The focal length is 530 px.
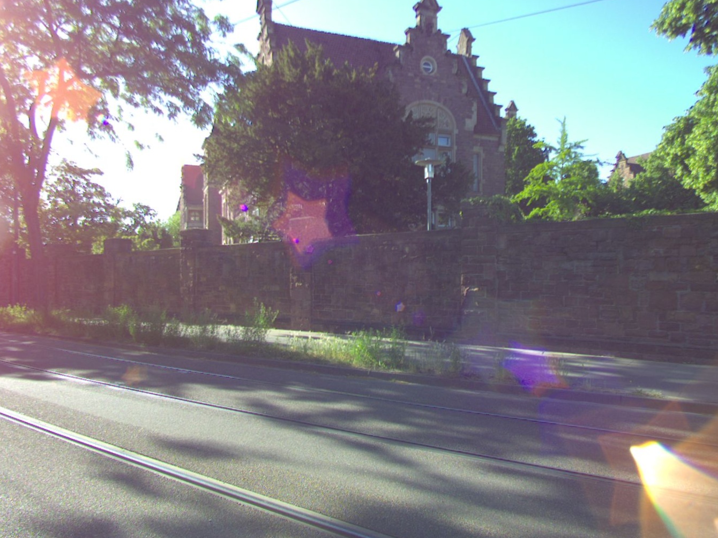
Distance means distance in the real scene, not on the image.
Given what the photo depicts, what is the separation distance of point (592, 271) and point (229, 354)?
263 inches

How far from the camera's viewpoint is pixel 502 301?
10322 millimetres

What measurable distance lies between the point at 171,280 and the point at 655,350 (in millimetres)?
13609

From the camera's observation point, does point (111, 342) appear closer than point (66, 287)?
Yes

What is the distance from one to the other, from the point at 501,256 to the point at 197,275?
9598mm

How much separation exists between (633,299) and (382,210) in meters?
10.4

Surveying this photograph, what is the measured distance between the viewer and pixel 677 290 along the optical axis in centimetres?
854

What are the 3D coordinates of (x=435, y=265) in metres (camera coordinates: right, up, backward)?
(1.59, 0.06, -11.14)

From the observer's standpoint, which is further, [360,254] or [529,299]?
[360,254]

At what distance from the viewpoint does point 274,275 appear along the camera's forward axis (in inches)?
554

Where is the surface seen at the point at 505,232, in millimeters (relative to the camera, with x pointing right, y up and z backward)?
(2782, 684, -10255)

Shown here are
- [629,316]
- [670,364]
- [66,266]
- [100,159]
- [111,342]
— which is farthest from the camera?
[66,266]

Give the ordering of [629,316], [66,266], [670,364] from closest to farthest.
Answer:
[670,364], [629,316], [66,266]

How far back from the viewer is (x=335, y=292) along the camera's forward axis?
12.8 metres

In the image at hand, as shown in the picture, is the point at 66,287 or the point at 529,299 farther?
the point at 66,287

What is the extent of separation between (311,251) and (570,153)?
3920 centimetres

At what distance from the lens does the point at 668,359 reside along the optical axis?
28.1 ft

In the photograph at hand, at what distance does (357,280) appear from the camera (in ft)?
40.6

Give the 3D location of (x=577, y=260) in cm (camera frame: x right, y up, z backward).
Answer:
(383, 15, -946)

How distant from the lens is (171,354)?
35.0 feet

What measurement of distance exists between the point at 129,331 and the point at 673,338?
11042mm

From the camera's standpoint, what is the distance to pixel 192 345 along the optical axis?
10967 mm

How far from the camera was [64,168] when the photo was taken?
142 feet
